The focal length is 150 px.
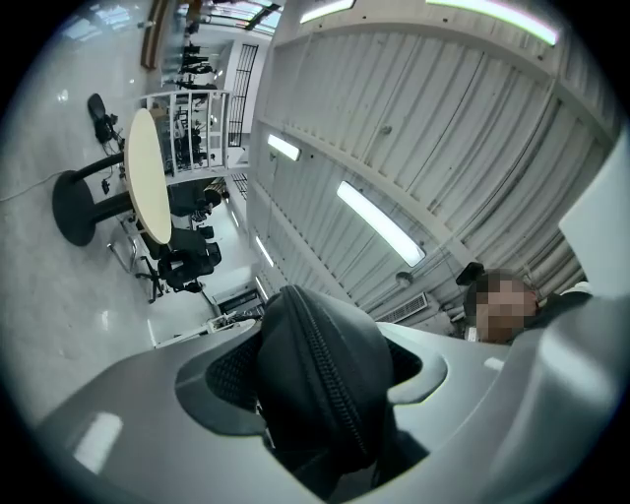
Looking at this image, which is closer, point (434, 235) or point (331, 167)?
point (434, 235)

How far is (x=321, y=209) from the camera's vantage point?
2661 mm

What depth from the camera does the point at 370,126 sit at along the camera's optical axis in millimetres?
1502

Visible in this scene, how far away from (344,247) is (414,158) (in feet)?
5.36

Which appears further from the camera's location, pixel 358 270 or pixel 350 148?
pixel 358 270

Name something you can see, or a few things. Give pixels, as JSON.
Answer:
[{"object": "case", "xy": [329, 394]}]

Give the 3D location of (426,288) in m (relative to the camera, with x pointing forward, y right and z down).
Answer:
(1.534, 1.359, 0.445)

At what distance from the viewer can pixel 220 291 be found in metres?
6.30

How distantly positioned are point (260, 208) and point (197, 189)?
3.10m

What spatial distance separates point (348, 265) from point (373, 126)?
208.4 centimetres

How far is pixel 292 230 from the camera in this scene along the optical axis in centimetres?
351.2

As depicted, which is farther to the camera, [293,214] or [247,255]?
[247,255]

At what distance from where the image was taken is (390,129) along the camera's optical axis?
133.8 centimetres

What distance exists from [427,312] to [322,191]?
239.3 centimetres

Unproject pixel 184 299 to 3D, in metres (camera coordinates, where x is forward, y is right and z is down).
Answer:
(5.524, -6.120, 2.237)

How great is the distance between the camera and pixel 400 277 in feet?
5.76

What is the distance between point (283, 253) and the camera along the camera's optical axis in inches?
173.54

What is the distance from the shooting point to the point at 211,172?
130.06 inches
